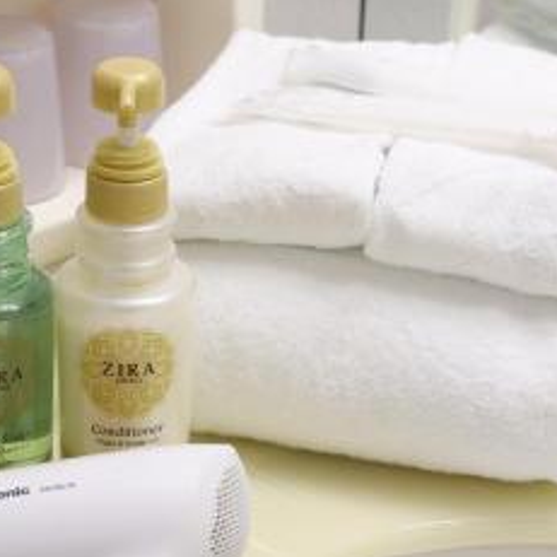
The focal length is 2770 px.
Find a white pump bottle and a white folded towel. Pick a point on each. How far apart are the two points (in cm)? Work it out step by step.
White pump bottle: pixel (124, 285), depth ~ 133.4 cm
White folded towel: pixel (430, 191), depth ~ 140.7 cm
Offset across the image ~ 16.1 cm
Depth offset = 140.7 - 133.4 = 7.3 cm
Total distance = sqrt(offset across the image**2 + depth offset**2) = sqrt(16.1**2 + 7.3**2) = 17.7 cm
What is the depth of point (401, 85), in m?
1.500
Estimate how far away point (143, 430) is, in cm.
136.4
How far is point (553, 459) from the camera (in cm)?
139.7
